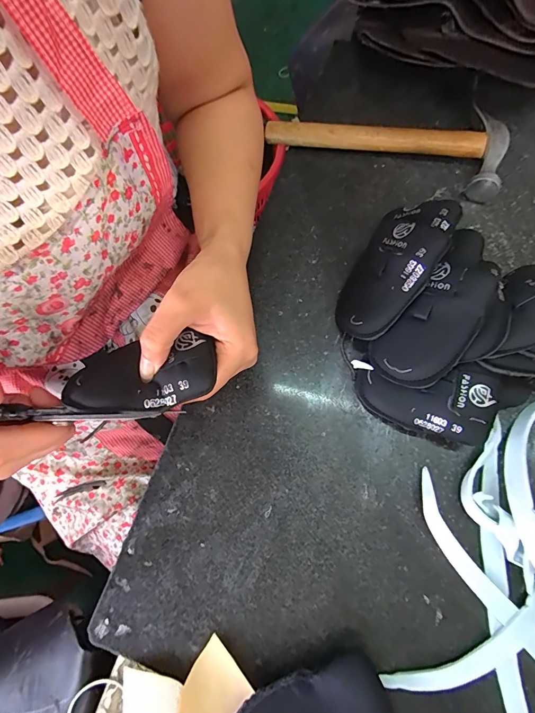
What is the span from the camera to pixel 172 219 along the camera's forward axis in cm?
32.6

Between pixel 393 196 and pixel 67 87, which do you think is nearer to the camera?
pixel 67 87

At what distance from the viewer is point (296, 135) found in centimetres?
37.5

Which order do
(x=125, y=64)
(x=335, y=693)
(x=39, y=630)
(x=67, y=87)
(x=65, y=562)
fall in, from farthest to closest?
1. (x=65, y=562)
2. (x=39, y=630)
3. (x=335, y=693)
4. (x=125, y=64)
5. (x=67, y=87)

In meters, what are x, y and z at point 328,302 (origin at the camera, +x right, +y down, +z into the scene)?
(0.056, -0.049, 0.325)

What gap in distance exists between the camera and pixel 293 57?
0.59m

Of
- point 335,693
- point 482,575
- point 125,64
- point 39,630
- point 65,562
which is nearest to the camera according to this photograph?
point 125,64

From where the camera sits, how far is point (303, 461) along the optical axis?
282mm

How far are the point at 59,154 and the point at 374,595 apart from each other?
33.6cm

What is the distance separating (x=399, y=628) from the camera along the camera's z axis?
0.24m

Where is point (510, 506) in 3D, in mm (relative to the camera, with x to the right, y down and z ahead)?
(168, 104, 245)

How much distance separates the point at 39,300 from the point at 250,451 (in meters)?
0.18

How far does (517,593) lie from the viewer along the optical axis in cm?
23.8

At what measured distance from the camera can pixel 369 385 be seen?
0.948 feet

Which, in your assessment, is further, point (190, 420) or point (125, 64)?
point (190, 420)

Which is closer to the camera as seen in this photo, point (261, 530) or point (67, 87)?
point (67, 87)

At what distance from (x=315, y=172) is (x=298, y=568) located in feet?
1.20

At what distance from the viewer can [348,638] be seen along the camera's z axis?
0.24 metres

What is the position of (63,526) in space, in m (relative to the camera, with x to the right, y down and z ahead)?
(-0.247, 0.205, 0.428)

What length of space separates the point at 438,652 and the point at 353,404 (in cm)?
17.2

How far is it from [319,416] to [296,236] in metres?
0.18

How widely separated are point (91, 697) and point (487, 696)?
0.27 metres

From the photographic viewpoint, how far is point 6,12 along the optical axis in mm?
147
